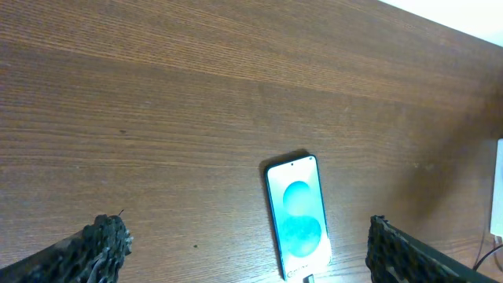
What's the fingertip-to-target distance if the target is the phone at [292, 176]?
9.0 in
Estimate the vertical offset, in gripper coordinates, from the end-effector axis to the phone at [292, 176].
4.2 in down
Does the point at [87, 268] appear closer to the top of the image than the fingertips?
no
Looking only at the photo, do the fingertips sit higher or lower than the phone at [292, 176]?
lower
